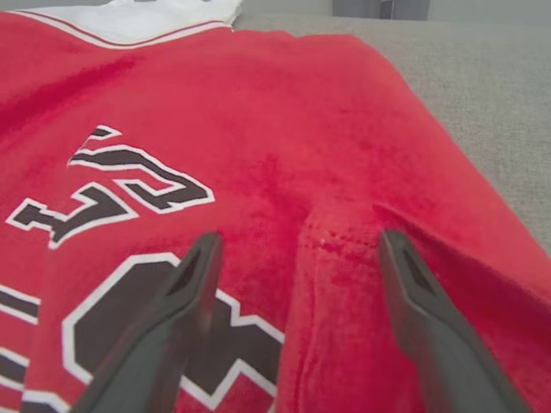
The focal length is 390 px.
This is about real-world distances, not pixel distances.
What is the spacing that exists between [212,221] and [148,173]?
3.4cm

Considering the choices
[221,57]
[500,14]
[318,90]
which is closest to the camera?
[318,90]

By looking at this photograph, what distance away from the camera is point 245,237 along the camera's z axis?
5.13 inches

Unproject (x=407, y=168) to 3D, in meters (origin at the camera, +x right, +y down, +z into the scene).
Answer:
(0.045, -0.013, 0.130)

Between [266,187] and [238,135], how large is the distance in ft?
0.090

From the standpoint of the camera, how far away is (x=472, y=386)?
2.42 inches

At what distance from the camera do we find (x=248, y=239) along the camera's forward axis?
130 millimetres

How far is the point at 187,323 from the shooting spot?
0.081 metres

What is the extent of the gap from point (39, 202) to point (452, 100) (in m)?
0.185

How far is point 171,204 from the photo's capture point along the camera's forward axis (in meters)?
0.136

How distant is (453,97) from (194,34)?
13.9 centimetres

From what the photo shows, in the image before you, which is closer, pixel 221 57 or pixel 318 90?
pixel 318 90

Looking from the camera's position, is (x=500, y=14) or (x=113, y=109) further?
(x=500, y=14)

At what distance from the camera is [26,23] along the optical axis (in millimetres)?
191

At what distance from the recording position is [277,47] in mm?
178

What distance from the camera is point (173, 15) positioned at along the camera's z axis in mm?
224

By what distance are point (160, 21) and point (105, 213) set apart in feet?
0.451

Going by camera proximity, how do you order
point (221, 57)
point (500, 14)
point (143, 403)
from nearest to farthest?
point (143, 403), point (221, 57), point (500, 14)

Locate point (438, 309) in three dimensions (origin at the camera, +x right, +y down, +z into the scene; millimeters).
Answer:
(32, 20, 76)

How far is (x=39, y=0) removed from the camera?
53.6cm

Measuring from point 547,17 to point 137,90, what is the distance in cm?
47.1

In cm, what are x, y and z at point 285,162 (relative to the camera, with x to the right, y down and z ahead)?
(0.4, -1.6, 14.3)

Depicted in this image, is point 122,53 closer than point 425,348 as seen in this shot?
No
